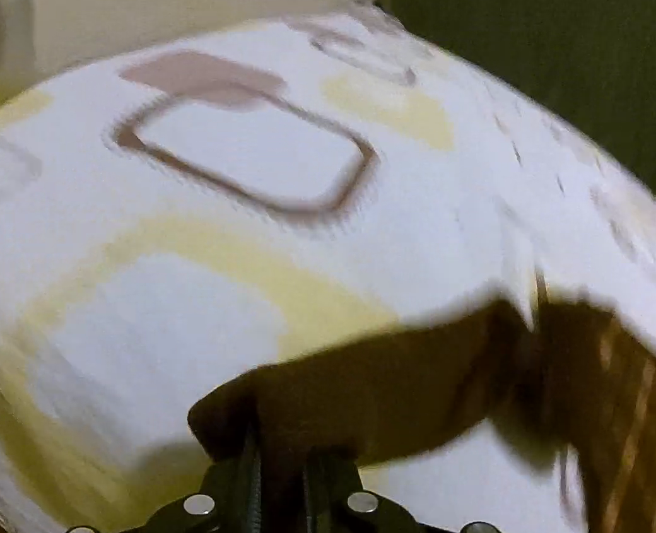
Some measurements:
Query: How far away from the viewer does the brown cloth at x=403, y=389 sit?
Result: approx. 18.4 centimetres
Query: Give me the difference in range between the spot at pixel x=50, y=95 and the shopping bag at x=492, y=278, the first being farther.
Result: no shopping bag visible
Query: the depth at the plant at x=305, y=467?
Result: no plant in this image
